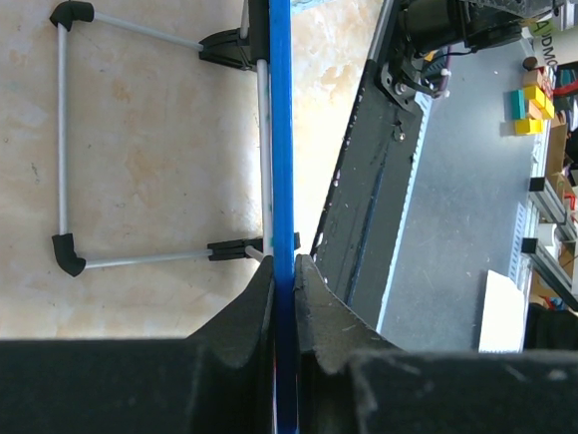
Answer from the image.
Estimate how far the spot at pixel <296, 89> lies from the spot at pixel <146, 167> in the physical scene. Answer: 6.4 inches
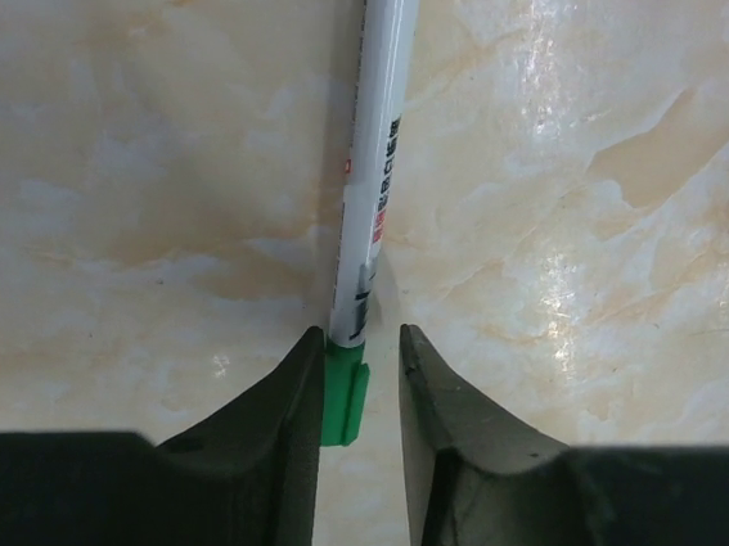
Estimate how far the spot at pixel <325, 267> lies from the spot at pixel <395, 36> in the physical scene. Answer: 2.4 inches
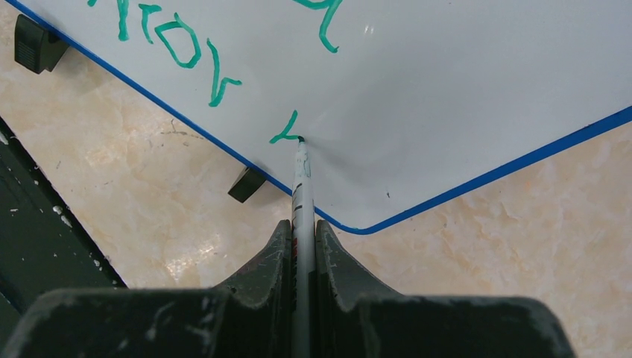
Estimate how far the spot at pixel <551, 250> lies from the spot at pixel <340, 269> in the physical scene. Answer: 12.3 inches
